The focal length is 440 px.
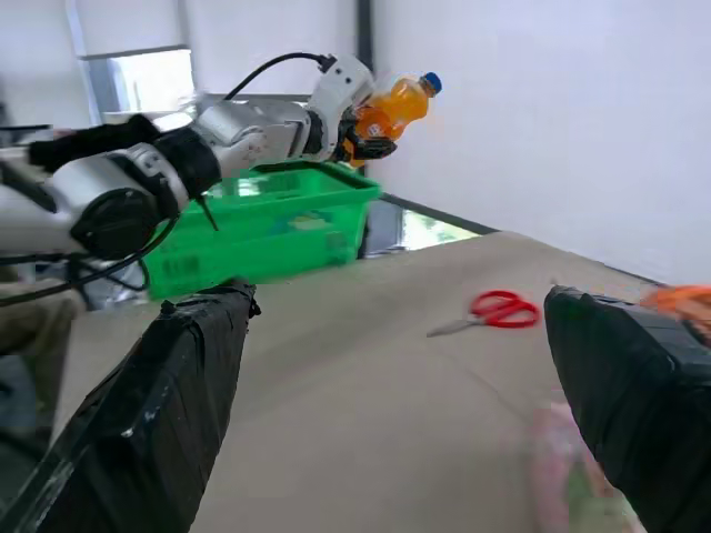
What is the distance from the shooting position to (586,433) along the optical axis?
3.26 inches

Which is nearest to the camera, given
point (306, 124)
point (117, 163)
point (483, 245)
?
point (117, 163)

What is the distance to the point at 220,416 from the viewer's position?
8.0 centimetres

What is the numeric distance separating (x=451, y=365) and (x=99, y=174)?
14.38 inches

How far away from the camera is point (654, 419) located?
6.4 cm

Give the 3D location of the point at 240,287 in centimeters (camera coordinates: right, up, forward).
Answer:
(-2.4, -0.5, 9.9)

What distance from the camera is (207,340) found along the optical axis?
0.241ft

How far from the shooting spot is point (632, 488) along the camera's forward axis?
70 millimetres

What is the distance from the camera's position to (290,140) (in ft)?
1.33

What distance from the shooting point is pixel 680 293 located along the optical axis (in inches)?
18.11

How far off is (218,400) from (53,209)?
279 millimetres

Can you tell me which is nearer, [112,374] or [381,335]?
[112,374]

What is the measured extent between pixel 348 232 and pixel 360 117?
0.27m

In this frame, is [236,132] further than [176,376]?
Yes

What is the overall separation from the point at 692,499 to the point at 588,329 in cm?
2.9

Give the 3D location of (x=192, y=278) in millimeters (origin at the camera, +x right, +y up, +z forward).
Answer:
(-221, -16, 621)

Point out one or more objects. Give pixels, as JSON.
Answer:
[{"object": "green basket", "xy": [267, 223]}]

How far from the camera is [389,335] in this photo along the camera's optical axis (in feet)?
1.72
